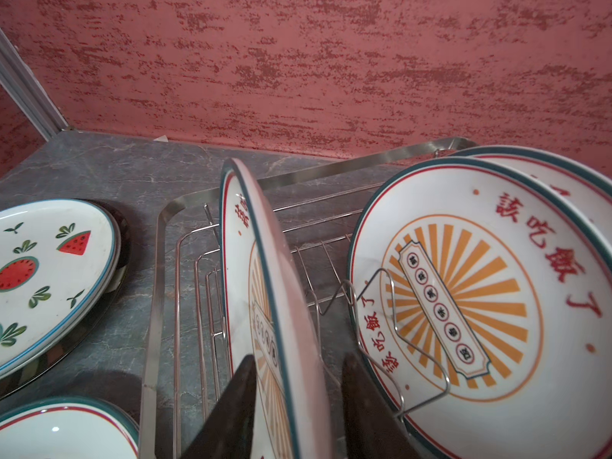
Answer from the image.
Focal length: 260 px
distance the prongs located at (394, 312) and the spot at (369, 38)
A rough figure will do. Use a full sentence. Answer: Measured in 3D, the distance from the prongs located at (394, 312) to the spot at (369, 38) is 30 cm.
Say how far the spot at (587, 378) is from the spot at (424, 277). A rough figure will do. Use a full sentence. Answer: The estimated distance from the spot at (424, 277) to the spot at (587, 378) is 9 cm.
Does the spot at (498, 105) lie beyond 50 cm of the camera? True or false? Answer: False
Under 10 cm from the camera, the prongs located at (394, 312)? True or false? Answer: False
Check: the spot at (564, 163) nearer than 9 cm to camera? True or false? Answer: False
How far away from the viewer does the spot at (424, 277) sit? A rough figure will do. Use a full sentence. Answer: The distance between the lens and the spot at (424, 277) is 19 cm.
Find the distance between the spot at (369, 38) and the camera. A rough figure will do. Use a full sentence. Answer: The distance between the camera and the spot at (369, 38) comes out to 32 cm.
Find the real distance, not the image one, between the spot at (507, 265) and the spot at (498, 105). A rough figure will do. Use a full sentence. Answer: The real-world distance between the spot at (507, 265) and the spot at (498, 105) is approximately 31 cm.
